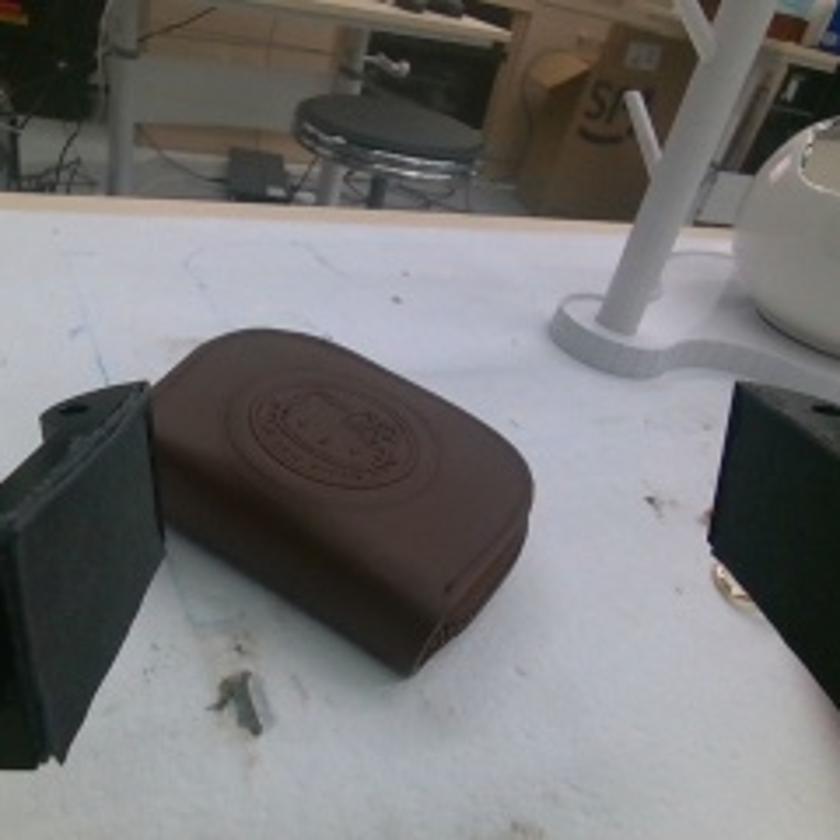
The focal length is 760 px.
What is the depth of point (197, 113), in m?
1.799
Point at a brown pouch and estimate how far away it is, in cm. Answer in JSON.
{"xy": [337, 481], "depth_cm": 19.7}
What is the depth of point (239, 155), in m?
2.381
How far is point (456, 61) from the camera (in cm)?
262.2
